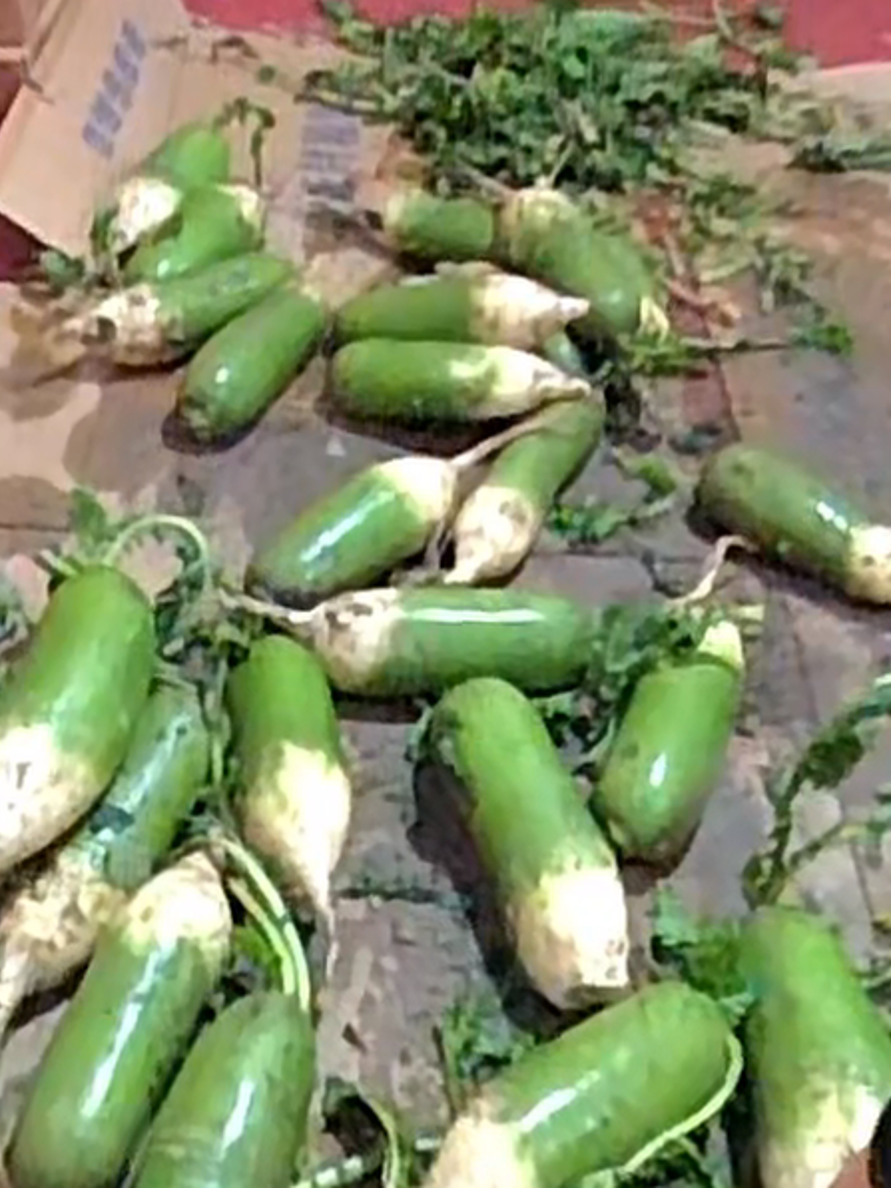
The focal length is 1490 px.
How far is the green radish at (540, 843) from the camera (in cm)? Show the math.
Edges: (475, 679), (601, 1004)
Actual span ≈ 19.3 cm
Span in pixels = √((601 − 475)² + (1004 − 679)²) = 349 px
Distance = focal length × actual span / span in pixels = 1490 × 19.3 / 349 = 82.4 cm
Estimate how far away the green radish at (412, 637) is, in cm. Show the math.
Edges: (229, 596), (597, 637)
Actual span ≈ 23.0 cm
Span in pixels = √((597 − 229)² + (637 − 596)²) = 370 px
Distance = focal length × actual span / span in pixels = 1490 × 23.0 / 370 = 92.6 cm
